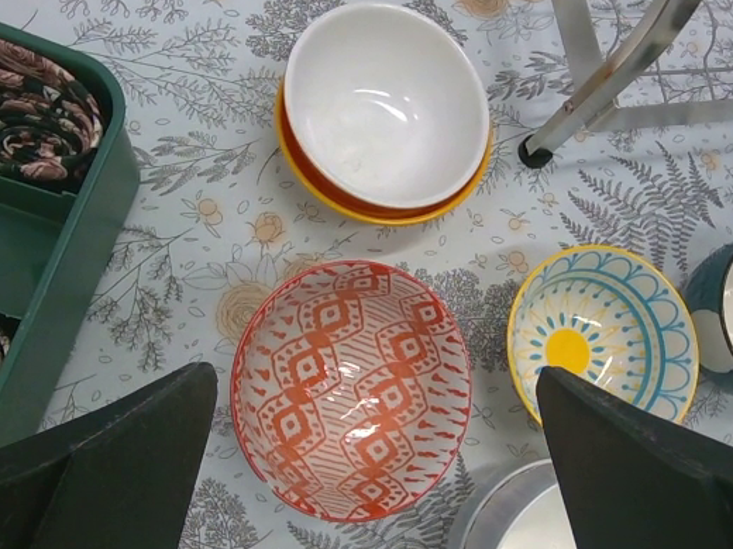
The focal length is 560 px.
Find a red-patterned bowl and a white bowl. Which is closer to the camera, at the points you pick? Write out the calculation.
Red-patterned bowl: at (353, 369), depth: about 29.7 cm
White bowl: at (386, 107), depth: about 34.2 cm
Compare the depths: 29.7 < 34.2
Closer to the camera: red-patterned bowl
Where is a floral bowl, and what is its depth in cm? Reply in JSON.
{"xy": [596, 313], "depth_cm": 36.0}
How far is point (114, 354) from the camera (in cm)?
31.3
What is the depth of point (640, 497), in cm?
9.2
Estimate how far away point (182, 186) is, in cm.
33.6
